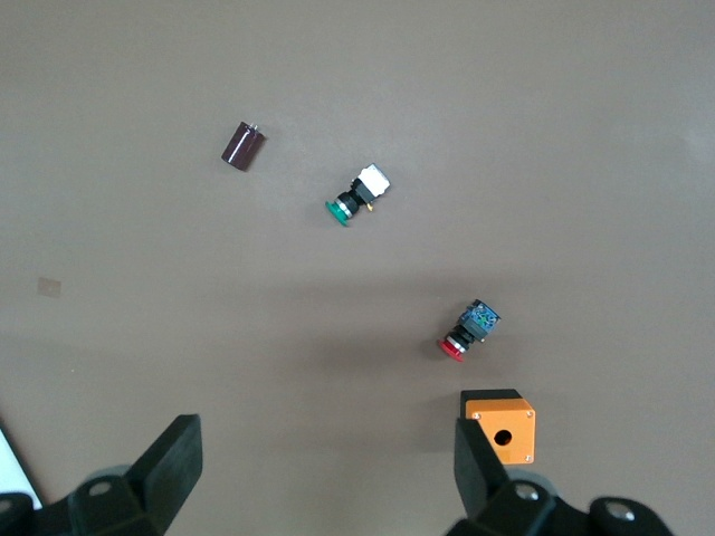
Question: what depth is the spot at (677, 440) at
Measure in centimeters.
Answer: 59.4 cm

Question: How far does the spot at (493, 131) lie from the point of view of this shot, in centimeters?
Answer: 53.4 cm

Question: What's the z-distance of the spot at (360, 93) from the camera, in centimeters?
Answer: 52.8 cm

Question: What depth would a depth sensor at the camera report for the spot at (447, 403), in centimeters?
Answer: 58.8 cm

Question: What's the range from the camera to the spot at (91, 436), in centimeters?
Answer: 59.6 cm

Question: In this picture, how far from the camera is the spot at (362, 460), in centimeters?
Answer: 60.0 cm

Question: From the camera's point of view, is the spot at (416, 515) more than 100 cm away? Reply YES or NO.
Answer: NO

